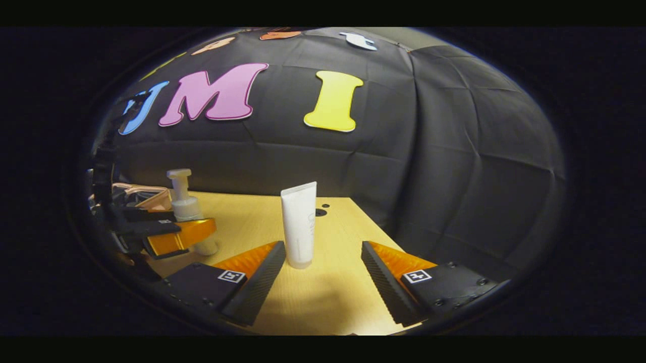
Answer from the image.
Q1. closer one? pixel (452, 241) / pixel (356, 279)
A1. pixel (356, 279)

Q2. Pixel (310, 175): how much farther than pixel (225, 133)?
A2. 0.141 metres

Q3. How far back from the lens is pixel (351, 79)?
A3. 0.432 metres

